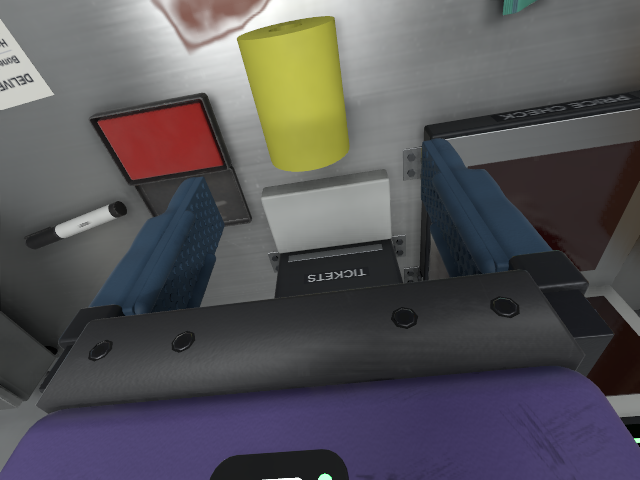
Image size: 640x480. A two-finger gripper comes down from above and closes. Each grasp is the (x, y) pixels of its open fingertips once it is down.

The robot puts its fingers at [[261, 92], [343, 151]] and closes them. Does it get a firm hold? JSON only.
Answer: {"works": false, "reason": "finger_hits_object"}

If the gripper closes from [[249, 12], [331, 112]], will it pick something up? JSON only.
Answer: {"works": false, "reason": "finger_hits_object"}

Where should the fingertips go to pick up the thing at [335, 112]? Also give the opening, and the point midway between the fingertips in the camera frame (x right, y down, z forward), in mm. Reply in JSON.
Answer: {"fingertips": [[246, 108], [356, 89]], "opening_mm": 90, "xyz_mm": [-16, -113, 266]}

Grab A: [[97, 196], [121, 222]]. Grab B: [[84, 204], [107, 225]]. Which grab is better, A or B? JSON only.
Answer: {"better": "B", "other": "off_balance"}

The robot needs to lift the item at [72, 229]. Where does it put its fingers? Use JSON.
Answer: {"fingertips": [[63, 210], [88, 234]]}

